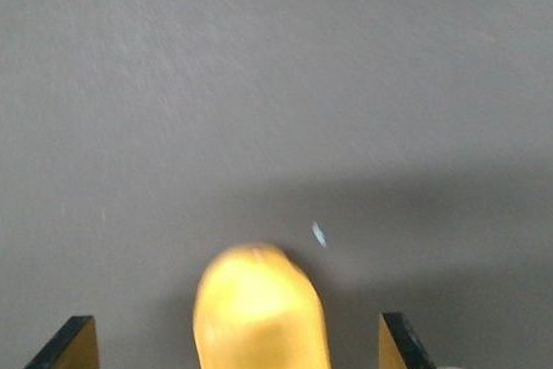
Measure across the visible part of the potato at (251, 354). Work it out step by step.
Physical size ≈ 5.6 cm
Endpoints: (199, 363), (326, 343)
Size in the image = √((326 − 199)² + (363 − 343)²) = 129 px
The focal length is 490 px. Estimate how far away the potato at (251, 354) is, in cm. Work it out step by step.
Distance = focal length × physical size ÷ size in the image = 490 × 5.6 ÷ 129 = 21.3 cm
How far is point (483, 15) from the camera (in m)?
0.224
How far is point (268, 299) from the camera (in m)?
0.200
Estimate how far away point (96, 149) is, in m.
0.235
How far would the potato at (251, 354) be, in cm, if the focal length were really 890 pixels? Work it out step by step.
Distance = focal length × physical size ÷ size in the image = 890 × 5.6 ÷ 129 = 38.6 cm
